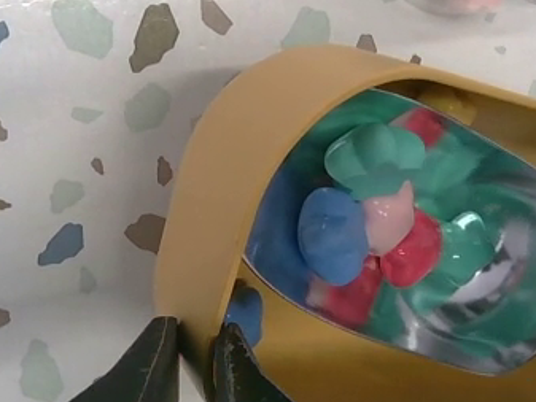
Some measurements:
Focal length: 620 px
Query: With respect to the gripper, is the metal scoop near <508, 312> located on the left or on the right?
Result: right
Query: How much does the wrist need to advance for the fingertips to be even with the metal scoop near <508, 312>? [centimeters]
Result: 2.5 centimeters
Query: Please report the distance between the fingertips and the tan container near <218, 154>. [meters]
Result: 0.043 meters
